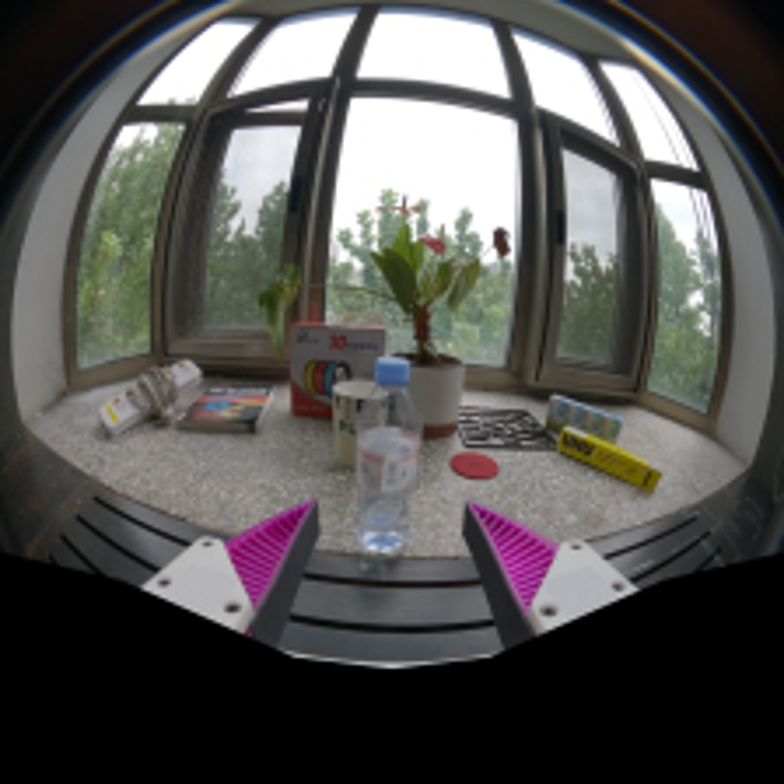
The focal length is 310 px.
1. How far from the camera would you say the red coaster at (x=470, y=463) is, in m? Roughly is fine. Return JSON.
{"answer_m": 0.53}
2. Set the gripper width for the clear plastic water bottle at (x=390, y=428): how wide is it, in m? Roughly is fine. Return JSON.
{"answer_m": 0.06}
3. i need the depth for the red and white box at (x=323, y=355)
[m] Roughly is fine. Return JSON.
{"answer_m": 0.65}
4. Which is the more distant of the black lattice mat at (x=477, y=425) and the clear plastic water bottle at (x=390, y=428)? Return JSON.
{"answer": "black lattice mat"}
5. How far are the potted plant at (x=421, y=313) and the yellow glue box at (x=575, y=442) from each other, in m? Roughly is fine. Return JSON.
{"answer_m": 0.43}
